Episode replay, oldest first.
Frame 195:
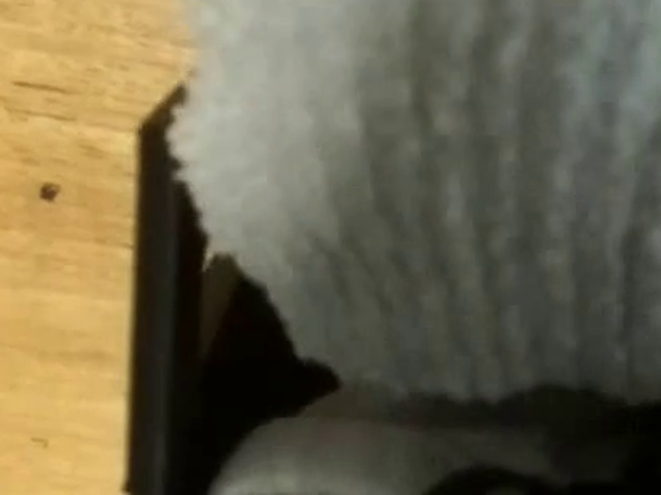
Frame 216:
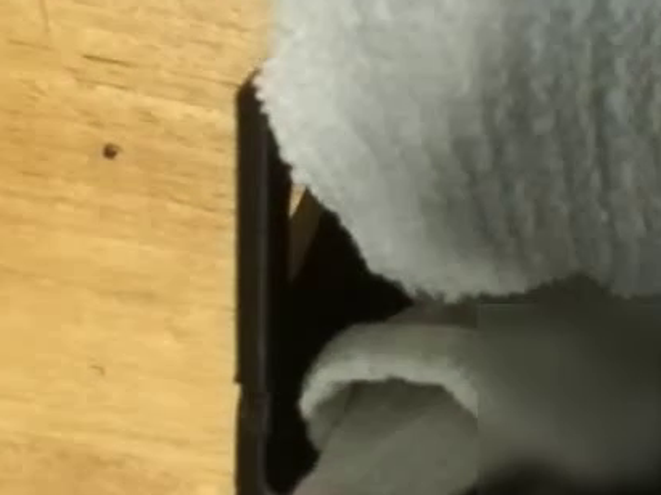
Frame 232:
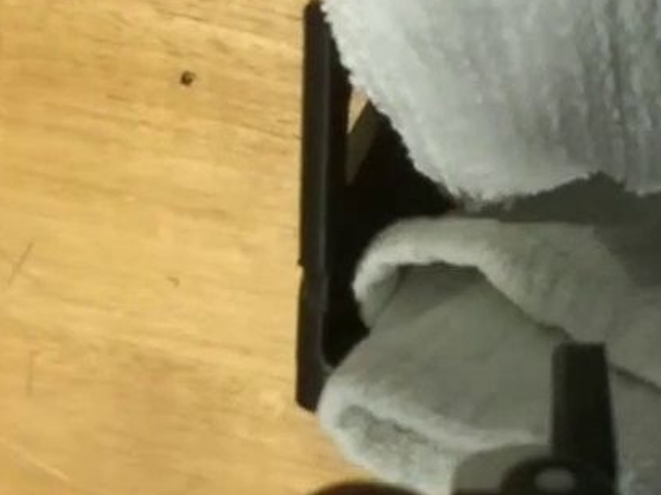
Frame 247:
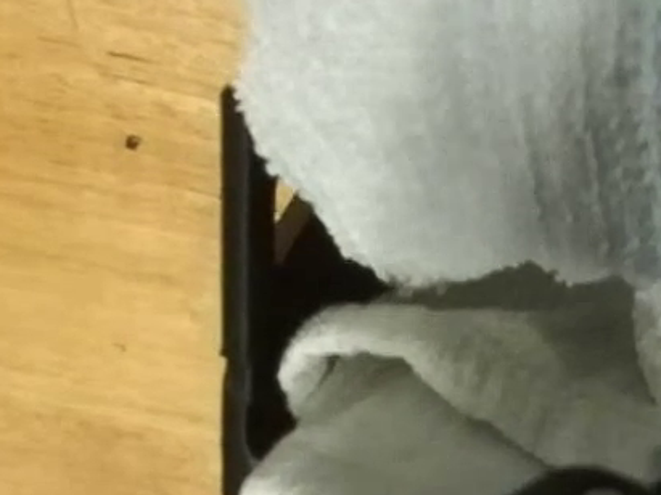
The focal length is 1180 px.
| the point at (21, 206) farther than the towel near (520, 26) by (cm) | 20.3 |
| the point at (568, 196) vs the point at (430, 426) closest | point at (568, 196) |
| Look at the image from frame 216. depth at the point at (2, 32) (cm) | 31.7 |
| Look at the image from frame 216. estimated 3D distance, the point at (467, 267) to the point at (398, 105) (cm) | 2.6 |
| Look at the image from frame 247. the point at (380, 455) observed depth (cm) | 19.1 |
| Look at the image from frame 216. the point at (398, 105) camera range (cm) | 15.5 |
